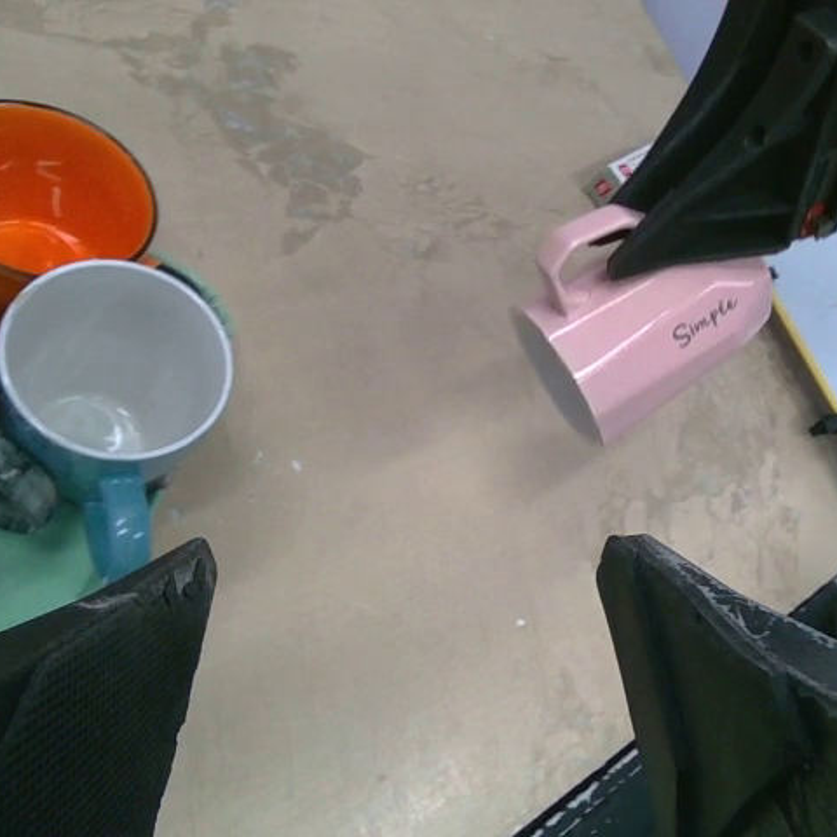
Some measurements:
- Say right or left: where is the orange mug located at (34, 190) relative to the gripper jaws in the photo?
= left
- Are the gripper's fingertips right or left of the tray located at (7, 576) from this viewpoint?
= right
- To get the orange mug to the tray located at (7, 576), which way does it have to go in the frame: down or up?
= down
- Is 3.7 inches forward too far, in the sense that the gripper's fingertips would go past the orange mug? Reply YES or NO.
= NO
